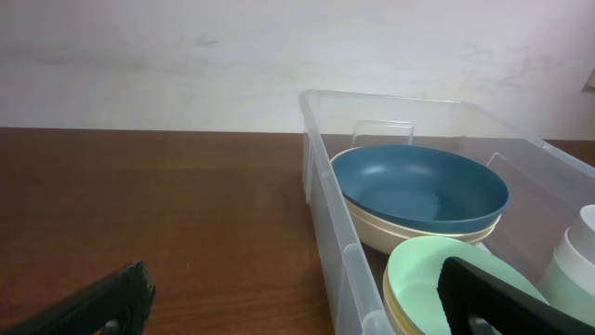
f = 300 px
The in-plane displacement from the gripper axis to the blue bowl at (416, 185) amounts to 168 millimetres to the right and 142 millimetres down.
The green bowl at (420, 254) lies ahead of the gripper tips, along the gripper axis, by 138 millimetres.
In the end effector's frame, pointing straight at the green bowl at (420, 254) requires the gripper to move down.
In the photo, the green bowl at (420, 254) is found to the right of the gripper.
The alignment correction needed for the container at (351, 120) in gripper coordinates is 81 millimetres to the right and 67 millimetres down.
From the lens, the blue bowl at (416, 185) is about 435 millimetres away.
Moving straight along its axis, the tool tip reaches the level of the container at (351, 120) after 381 millimetres.
